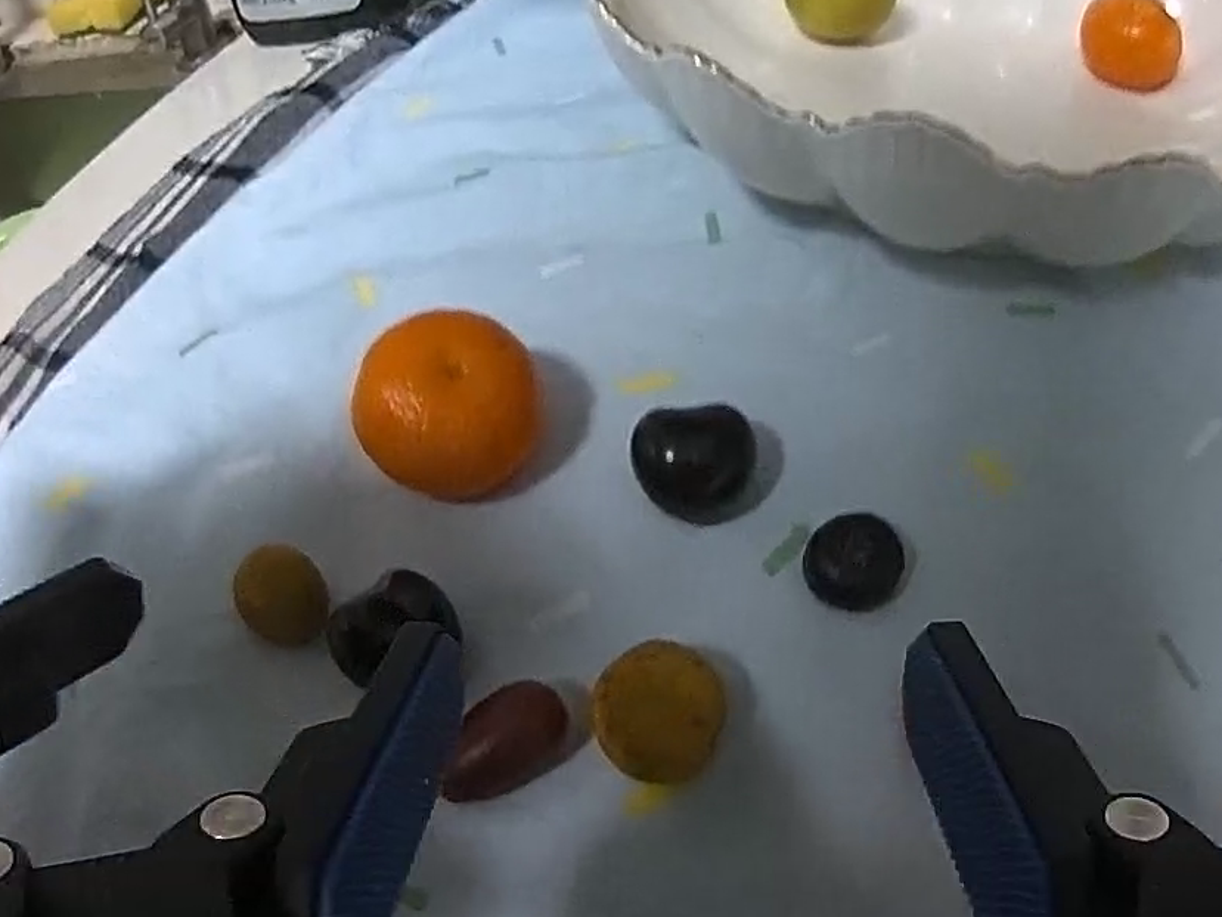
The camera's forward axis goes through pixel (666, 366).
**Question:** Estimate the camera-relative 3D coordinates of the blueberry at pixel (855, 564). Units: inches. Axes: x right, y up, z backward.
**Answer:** [1.4, -1.4, -7.4]

